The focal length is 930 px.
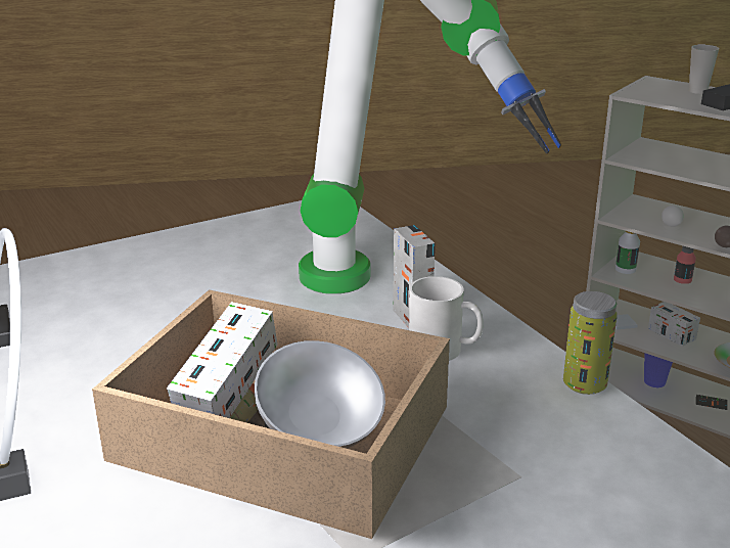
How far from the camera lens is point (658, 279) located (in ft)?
8.569

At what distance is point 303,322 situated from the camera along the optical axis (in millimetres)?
1411

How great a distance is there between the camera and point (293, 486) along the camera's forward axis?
3.792ft

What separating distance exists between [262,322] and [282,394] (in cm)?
12.0

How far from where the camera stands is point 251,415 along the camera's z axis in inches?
52.44

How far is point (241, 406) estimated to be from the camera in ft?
4.317

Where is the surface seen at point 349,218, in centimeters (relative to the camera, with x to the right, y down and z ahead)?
(-2.8, -9.9, 164.3)

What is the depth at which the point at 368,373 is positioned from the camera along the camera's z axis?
127.0cm

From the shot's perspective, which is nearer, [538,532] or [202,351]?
[538,532]

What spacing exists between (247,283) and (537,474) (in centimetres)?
71.7

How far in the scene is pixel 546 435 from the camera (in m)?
1.329

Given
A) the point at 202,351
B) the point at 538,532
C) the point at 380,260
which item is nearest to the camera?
the point at 538,532

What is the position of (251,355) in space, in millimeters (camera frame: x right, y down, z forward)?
(-161, 115, 1305)

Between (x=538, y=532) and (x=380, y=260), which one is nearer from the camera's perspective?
(x=538, y=532)

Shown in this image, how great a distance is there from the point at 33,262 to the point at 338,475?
98.6cm

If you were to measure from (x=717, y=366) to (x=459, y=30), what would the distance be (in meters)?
1.375

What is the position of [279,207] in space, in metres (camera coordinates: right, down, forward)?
(-0.191, -0.150, 2.072)

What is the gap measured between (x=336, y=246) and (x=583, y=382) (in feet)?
1.716

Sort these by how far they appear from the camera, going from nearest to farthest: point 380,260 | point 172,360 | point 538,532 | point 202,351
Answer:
point 538,532, point 202,351, point 172,360, point 380,260

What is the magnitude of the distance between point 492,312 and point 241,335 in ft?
1.718

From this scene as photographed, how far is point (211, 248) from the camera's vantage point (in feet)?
6.172

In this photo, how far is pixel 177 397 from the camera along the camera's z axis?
123.9 cm
